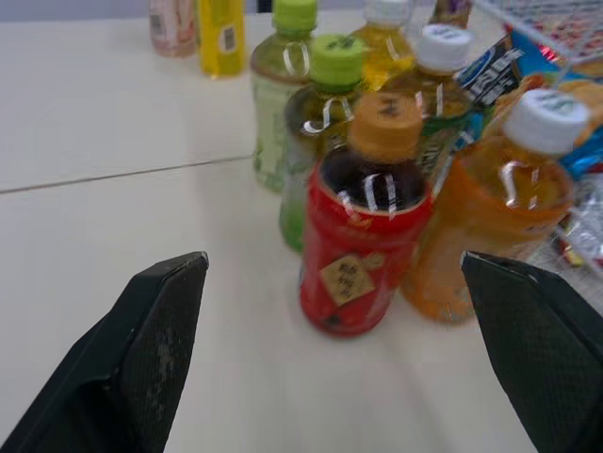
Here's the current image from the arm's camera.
The photo places the red bottle seen at (363, 236) at a depth of 6.9 in.
From the look of it, the point at (348, 183) is 6.8 in from the camera.
Measured from the camera, the point at (534, 290) is 2.9 in away.
The range from the camera to the point at (530, 102) is 6.5 in.
Of the point at (411, 310) and the point at (389, 116), the one in front from the camera's view is the point at (389, 116).
Ranking the point at (377, 170) and the point at (145, 47) by depth, the farther comes out as the point at (145, 47).
